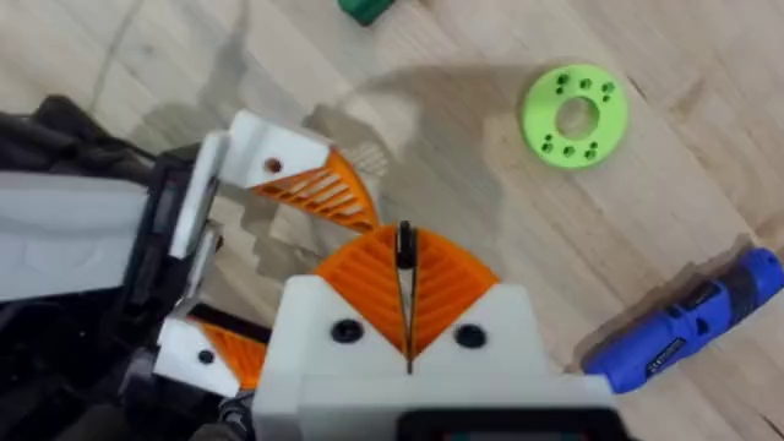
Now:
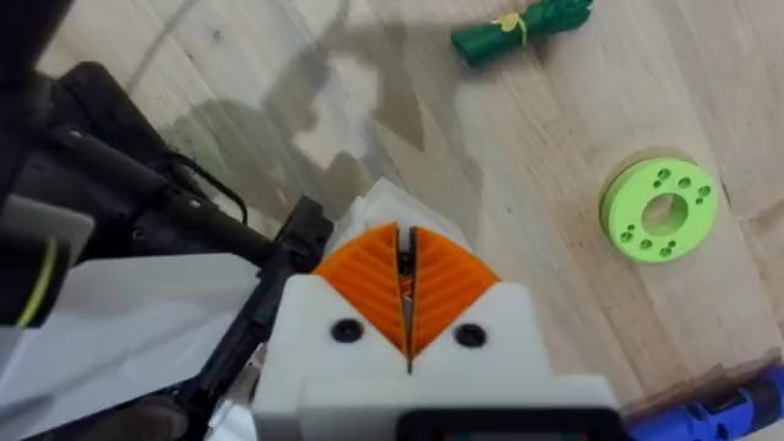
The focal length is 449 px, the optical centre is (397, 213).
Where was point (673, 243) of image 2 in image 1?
[594, 144]
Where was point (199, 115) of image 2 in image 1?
[150, 121]
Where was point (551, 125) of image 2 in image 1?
[451, 61]
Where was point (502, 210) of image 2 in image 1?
[429, 149]
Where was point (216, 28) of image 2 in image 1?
[147, 45]
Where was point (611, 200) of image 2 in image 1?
[523, 114]
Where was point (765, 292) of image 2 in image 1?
[711, 177]
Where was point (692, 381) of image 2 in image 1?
[668, 285]
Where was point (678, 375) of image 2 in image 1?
[651, 281]
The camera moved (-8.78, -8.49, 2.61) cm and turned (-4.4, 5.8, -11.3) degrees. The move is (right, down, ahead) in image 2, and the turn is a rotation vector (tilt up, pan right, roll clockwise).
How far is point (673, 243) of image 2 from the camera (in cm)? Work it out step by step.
Match in image 1: (594, 144)
Lens distortion: small
With the camera's turn undone = (594, 144) rotated by (4.4, -5.8, 11.3) degrees = (557, 147)
Parallax in x = 557 − 673 = -116 px
Pixels from centre = 557 − 397 = 160 px
Depth = (focal length × move right − pixels from centre × move ahead) ÷ parallax = (449 × (-8.78) − 160 × 2.61) ÷ (-116) = (-3942.22 − 417.6) ÷ (-116) = -4359.82 ÷ (-116) = 37.6 cm
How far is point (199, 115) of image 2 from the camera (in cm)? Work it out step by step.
Match in image 1: (150, 121)
Lens distortion: small
With the camera's turn undone = (150, 121) rotated by (4.4, -5.8, 11.3) degrees = (109, 22)
Parallax in y = 22 − 115 = -93 px
Pixels from centre = 22 − 213 = -191 px
Depth = (focal length × move down − pixels from centre × move ahead) ÷ parallax = (449 × (-8.49) − (-191) × 2.61) ÷ (-93) = (-3812.01 − (-498.51)) ÷ (-93) = -3313.5 ÷ (-93) = 35.6 cm
